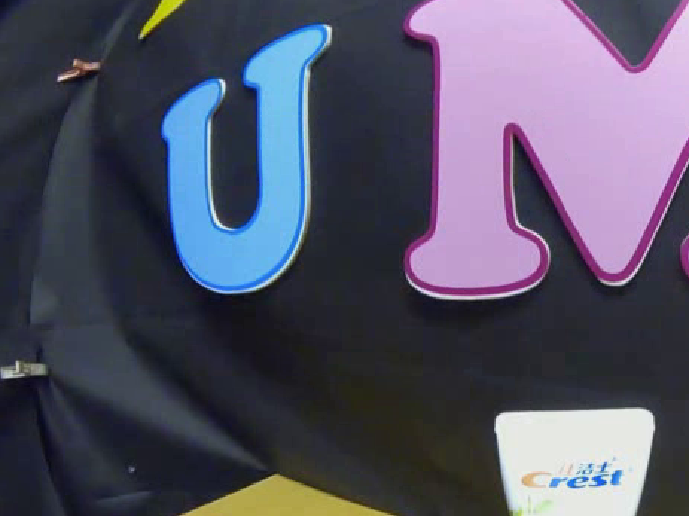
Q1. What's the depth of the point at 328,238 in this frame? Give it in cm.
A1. 45.5 centimetres

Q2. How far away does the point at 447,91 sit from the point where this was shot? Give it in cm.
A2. 36.3 centimetres

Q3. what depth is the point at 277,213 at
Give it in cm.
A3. 49.0 centimetres

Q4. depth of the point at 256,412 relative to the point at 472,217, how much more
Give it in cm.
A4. 31.5 centimetres

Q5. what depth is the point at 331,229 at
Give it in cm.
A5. 45.1 centimetres

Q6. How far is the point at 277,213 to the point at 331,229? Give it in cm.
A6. 7.3 centimetres

